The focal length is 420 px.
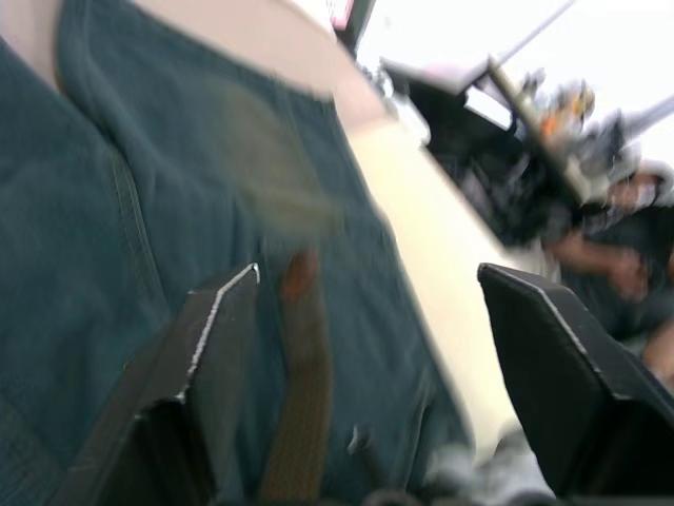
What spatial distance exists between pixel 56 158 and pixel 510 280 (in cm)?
23.9

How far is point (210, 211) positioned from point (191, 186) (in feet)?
0.067

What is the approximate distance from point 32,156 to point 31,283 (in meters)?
0.073

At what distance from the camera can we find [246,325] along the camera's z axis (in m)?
0.097

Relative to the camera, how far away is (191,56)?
375mm

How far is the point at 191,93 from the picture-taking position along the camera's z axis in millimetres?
348

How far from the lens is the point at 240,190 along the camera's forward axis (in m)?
0.308

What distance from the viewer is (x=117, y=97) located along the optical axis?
0.277m

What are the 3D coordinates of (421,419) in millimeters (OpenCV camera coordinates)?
(64, 124, 307)

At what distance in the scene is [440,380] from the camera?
1.146 ft

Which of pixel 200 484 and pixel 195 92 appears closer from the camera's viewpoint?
pixel 200 484

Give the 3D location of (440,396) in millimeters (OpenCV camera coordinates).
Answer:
(85, 118, 336)

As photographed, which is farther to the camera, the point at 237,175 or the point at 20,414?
the point at 237,175

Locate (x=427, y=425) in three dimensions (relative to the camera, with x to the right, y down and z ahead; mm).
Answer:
(68, 129, 307)

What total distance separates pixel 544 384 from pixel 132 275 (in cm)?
20.5

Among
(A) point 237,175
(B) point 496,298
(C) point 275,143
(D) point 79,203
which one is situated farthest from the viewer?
(C) point 275,143

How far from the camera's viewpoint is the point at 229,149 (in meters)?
0.337

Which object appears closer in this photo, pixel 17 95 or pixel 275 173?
pixel 17 95

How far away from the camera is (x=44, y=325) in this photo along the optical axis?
181mm

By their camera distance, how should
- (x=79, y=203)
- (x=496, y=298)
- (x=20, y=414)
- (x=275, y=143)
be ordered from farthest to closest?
(x=275, y=143) → (x=79, y=203) → (x=20, y=414) → (x=496, y=298)

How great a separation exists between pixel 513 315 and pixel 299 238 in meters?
0.250

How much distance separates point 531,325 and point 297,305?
21.4 cm

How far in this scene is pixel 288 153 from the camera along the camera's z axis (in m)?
0.387
